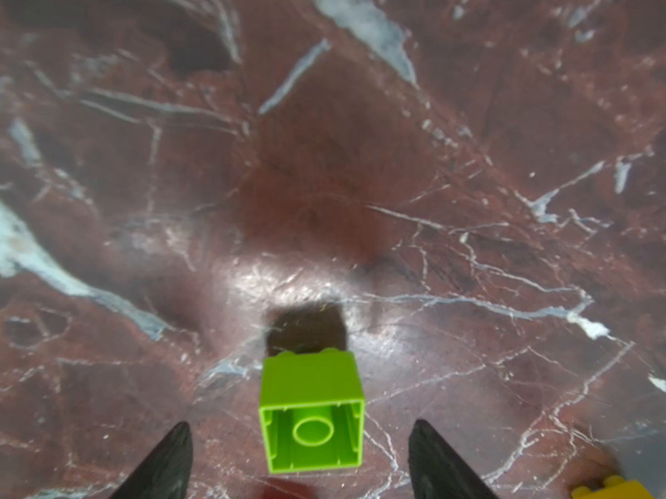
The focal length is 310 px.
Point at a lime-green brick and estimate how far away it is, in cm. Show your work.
Position in the image: (312, 398)
Edge pixels: (307, 353), (317, 469)
Size in the image = √((317 - 307)² + (469 - 353)²) = 116 px
Actual size ≈ 3.7 cm
Depth = focal length × actual size / size in the image = 310 × 3.7 / 116 = 9.9 cm
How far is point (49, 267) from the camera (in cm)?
9.5
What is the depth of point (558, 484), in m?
0.160
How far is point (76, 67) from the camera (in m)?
0.072
